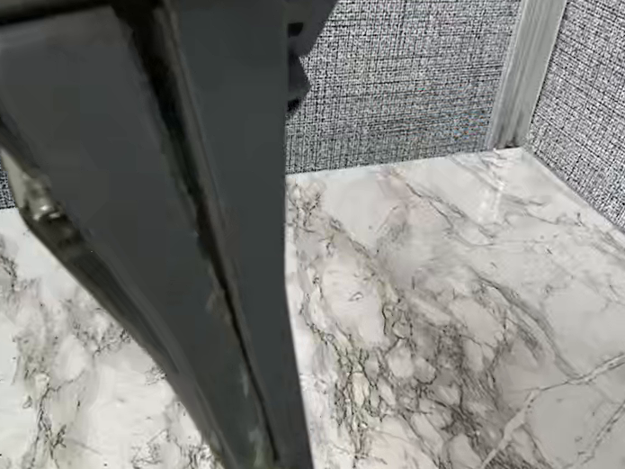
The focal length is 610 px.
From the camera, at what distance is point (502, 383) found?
492 mm

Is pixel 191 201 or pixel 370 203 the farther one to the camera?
pixel 370 203

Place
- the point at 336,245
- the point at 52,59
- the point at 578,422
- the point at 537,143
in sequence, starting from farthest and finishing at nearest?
the point at 537,143
the point at 336,245
the point at 578,422
the point at 52,59

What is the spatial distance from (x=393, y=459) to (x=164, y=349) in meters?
0.357

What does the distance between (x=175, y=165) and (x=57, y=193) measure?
17 millimetres

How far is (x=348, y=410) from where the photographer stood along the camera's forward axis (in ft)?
1.516

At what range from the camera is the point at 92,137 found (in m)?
0.089

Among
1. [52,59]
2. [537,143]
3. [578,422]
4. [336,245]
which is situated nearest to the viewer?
[52,59]

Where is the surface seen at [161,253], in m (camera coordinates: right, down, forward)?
(-0.023, 0.003, 0.094)

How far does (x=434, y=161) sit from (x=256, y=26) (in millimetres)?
693

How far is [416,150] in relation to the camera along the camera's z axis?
860 mm

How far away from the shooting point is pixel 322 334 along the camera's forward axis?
52.3 centimetres

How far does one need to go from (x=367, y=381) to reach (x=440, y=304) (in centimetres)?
11.8

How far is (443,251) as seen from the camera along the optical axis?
62.7cm

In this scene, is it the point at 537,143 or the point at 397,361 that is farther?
the point at 537,143

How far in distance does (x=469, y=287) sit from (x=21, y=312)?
401 millimetres

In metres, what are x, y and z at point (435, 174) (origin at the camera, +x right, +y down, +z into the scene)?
(0.155, -0.071, 0.748)

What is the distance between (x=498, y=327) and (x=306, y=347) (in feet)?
0.585

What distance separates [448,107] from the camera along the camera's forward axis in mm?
838

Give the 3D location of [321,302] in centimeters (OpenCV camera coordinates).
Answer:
(0.9, 5.7, 55.2)

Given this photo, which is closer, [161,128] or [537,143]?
[161,128]

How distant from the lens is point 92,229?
9.0 centimetres

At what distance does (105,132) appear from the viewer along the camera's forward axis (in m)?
0.090
